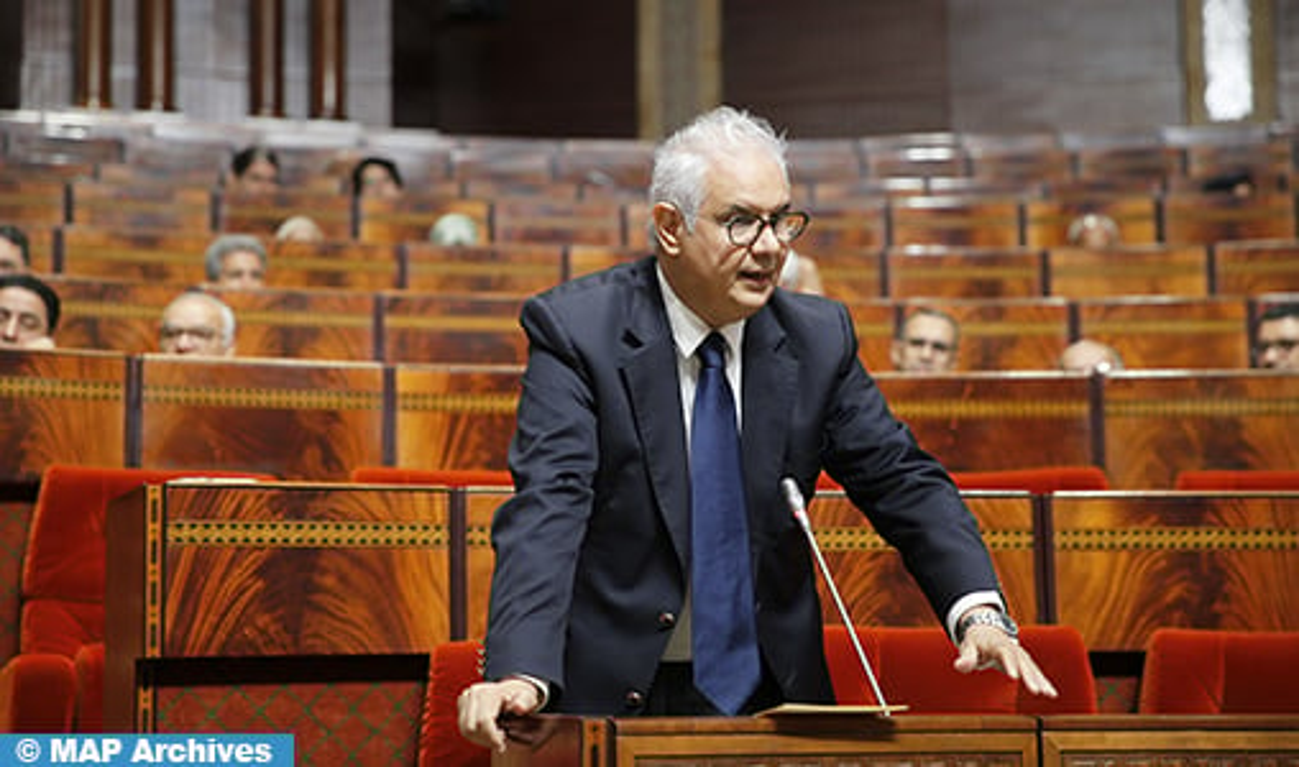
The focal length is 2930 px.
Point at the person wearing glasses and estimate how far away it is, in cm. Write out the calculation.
Pixel: (653, 461)
Edges: (668, 712), (755, 118)
Span in the image = √((755 − 668)² + (712 − 118)²) = 600 px
True span ≈ 87.1 cm
Depth = focal length × true span / span in the image = 2930 × 87.1 / 600 = 425.3 cm
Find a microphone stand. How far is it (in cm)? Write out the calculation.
Pixel: (829, 581)
Edges: (783, 479), (888, 714)
Span in the image = √((888 − 783)² + (714 − 479)²) = 257 px
True span ≈ 37.1 cm
Depth = focal length × true span / span in the image = 2930 × 37.1 / 257 = 423.0 cm
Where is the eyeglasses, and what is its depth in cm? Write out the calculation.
Pixel: (773, 221)
Edges: (727, 231), (809, 218)
Span in the image = √((809 − 727)² + (231 − 218)²) = 83 px
True span ≈ 12.0 cm
Depth = focal length × true span / span in the image = 2930 × 12.0 / 83 = 423.6 cm
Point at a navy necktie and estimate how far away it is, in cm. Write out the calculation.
Pixel: (719, 543)
Edges: (709, 336), (727, 712)
Span in the image = √((727 − 709)² + (712 − 336)²) = 376 px
True span ≈ 54.6 cm
Depth = focal length × true span / span in the image = 2930 × 54.6 / 376 = 425.5 cm
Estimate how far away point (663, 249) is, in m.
4.34
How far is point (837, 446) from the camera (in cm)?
441.9
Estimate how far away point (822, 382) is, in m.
4.39
